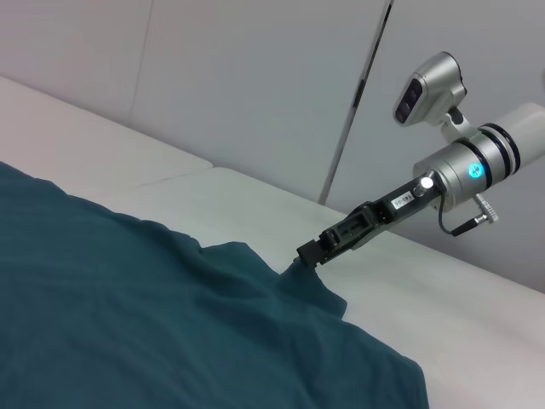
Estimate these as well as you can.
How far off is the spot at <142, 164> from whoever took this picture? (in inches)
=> approx. 30.3 in
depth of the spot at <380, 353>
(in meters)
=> approx. 0.430 m
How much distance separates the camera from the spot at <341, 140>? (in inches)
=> approx. 32.3 in
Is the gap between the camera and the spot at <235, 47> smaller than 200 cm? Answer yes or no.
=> yes
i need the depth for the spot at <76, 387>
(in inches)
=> approx. 12.3 in
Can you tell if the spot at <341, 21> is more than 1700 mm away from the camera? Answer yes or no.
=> no
